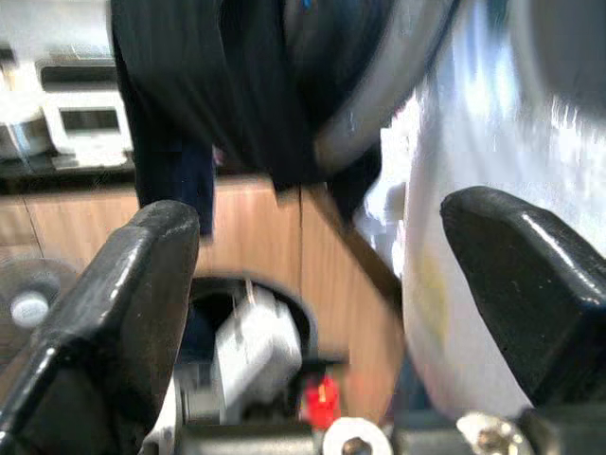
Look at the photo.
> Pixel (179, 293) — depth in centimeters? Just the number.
8.0
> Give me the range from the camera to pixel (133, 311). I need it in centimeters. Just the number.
6.1
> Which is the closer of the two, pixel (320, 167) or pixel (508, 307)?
pixel (508, 307)
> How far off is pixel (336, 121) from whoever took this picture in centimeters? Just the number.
31.2
